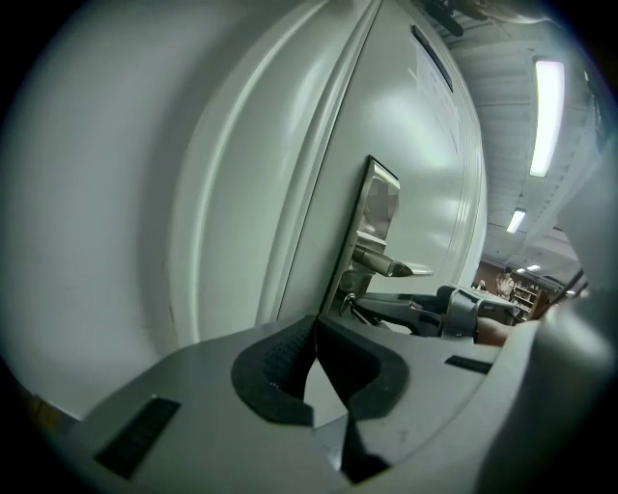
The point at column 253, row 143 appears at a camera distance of 95 millimeters.
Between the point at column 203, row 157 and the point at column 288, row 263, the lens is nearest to the point at column 203, row 157.
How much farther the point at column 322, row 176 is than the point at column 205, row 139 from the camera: 73 millimeters.
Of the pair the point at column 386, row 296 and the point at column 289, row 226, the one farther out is the point at column 386, row 296.
